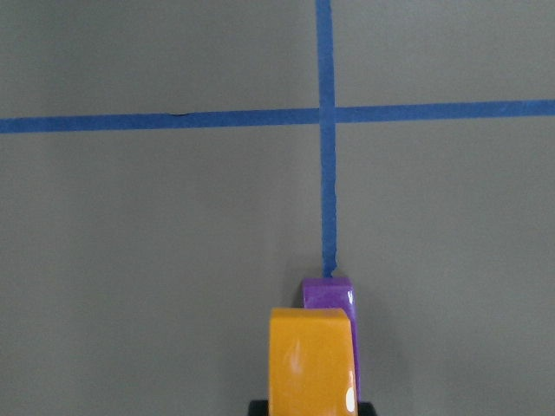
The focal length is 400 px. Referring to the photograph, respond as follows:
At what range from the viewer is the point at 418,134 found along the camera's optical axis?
0.255 meters

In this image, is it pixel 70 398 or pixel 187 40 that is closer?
pixel 187 40

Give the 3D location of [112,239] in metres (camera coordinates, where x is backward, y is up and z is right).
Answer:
(-0.272, -0.022, -0.113)

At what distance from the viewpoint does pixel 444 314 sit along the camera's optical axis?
0.266 m

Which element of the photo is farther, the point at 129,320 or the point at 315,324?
the point at 129,320

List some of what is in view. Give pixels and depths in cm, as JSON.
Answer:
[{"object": "purple brick", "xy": [334, 294], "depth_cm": 24.8}, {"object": "orange trapezoid", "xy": [312, 359], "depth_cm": 15.4}]

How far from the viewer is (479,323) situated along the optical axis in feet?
0.870

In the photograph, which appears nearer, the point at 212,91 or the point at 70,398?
the point at 212,91

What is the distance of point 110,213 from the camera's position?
27.0 centimetres

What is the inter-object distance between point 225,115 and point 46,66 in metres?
0.122

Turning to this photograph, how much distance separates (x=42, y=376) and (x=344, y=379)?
241mm

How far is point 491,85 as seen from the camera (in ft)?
0.820

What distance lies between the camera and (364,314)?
0.268m

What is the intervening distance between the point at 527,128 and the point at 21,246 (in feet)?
1.127

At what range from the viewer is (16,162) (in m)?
0.270

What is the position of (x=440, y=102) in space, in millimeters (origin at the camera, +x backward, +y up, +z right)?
(-253, 66, 102)

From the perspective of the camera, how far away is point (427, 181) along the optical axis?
0.846ft

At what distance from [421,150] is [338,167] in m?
0.054
